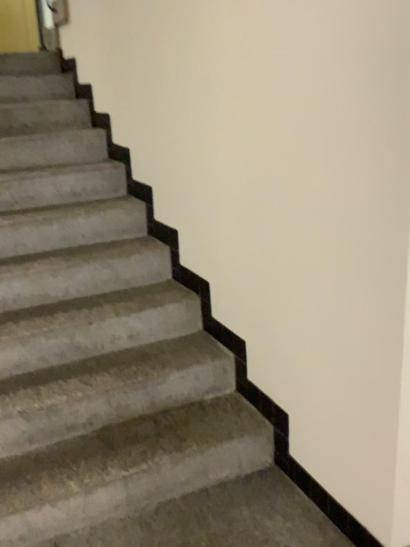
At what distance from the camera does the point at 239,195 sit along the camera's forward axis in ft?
7.32

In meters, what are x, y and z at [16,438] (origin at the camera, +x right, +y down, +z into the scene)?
(-0.67, 0.58, 2.16)

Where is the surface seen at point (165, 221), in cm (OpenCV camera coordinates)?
(-19, -24, 292)

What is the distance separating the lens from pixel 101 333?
2569 mm

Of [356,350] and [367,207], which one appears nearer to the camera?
[367,207]

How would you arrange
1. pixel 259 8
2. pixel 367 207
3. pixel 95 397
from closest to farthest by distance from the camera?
1. pixel 367 207
2. pixel 259 8
3. pixel 95 397

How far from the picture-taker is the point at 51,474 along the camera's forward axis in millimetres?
2072

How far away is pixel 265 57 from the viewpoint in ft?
6.24

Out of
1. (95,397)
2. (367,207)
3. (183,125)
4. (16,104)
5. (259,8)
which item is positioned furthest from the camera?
(16,104)

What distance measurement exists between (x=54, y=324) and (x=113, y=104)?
1.39 m

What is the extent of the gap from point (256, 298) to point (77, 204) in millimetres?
1364

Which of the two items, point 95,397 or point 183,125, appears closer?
point 95,397

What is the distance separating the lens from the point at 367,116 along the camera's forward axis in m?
1.54

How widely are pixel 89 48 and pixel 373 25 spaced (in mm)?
2417

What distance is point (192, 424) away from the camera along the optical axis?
7.74 ft

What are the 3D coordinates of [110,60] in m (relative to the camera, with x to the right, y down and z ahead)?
(-0.50, -1.13, 3.25)

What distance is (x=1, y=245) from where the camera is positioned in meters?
2.84

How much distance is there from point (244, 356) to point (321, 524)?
675mm

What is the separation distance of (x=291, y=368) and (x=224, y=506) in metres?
0.52

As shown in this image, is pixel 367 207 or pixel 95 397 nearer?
pixel 367 207

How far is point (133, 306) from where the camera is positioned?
2710mm

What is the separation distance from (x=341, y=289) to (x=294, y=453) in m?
0.72

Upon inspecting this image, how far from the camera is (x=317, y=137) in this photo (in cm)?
174
